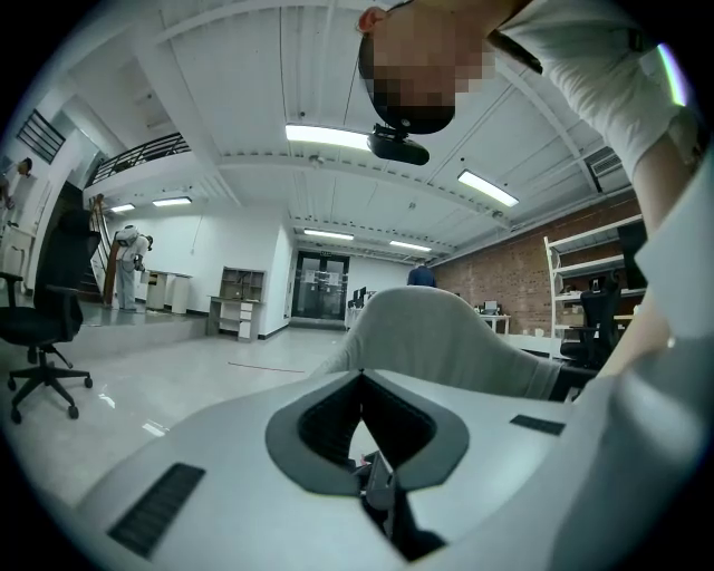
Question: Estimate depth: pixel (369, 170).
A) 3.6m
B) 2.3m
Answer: B)

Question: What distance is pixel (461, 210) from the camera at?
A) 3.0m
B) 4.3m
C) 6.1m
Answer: A)

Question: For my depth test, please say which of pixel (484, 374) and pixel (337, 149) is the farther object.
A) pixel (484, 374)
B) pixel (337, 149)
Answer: B)

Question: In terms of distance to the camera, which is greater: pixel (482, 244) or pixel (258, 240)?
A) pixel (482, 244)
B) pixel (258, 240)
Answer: A)

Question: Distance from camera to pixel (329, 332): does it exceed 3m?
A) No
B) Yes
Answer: B)

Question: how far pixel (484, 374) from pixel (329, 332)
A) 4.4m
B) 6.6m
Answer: A)

